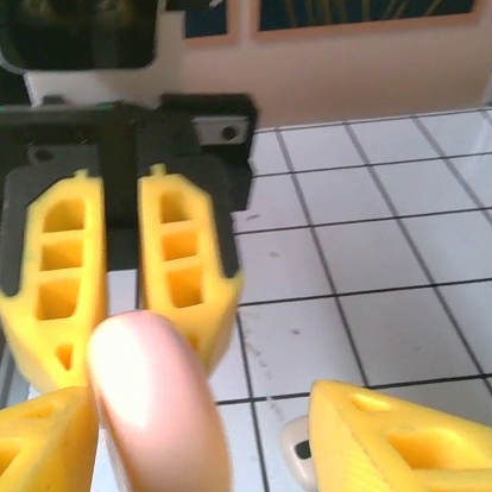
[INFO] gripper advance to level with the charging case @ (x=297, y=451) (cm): 17.2
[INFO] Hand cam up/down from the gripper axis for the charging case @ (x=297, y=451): down
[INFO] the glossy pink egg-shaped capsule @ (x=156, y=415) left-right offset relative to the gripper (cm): left 0.8
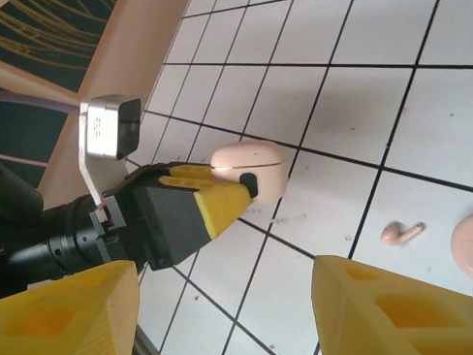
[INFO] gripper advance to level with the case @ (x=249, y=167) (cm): 15.5
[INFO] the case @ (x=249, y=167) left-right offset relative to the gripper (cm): right 2.1
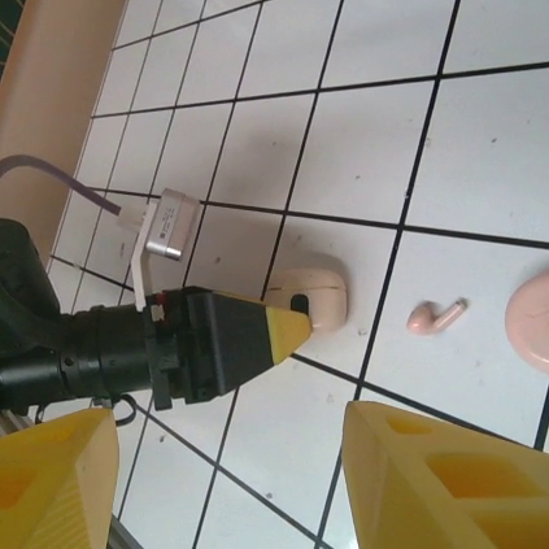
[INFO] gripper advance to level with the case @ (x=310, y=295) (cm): 21.5
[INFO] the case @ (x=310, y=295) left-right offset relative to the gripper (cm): right 5.8
